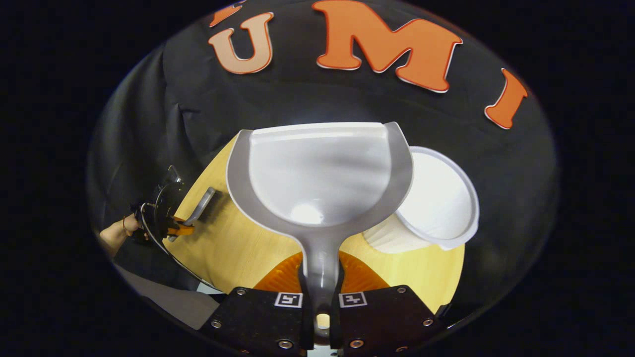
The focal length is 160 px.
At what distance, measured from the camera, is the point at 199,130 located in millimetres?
665

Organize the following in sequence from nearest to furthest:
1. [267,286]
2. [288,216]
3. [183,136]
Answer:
[267,286]
[288,216]
[183,136]

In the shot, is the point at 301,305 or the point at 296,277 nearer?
the point at 301,305

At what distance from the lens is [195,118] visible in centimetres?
59.6

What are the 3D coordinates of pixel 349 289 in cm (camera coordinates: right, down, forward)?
(2.1, 6.3, 7.8)

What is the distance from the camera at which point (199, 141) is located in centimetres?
72.5

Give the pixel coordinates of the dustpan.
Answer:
(320,178)

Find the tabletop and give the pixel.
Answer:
(238, 243)

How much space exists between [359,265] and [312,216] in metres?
0.064

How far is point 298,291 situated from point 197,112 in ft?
3.051

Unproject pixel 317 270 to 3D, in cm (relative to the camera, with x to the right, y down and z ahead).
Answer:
(0.3, 5.9, 10.1)

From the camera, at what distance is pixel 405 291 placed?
0.062 meters

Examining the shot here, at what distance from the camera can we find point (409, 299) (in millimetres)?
54

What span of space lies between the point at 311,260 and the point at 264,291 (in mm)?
46

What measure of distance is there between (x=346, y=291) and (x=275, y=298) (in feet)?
0.129

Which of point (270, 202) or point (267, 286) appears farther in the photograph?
point (270, 202)

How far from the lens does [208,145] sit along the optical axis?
2.505 ft

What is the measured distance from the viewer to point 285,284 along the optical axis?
0.083m

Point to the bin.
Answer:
(439, 198)

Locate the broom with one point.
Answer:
[201, 204]

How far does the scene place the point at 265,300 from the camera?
0.061 meters
